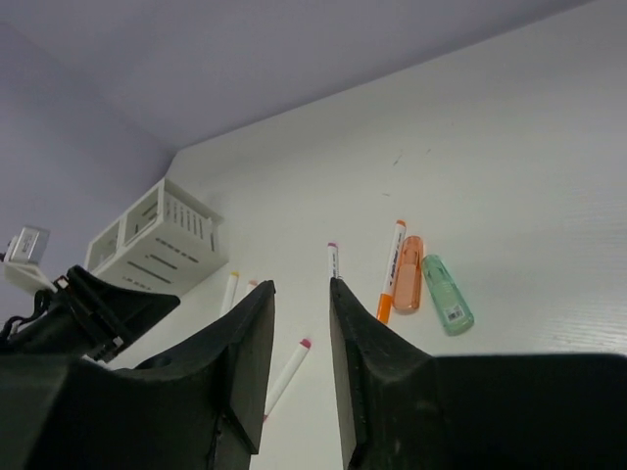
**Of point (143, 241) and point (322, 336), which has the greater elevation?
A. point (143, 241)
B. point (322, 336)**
A. point (143, 241)

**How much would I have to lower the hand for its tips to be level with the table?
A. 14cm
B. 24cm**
B. 24cm

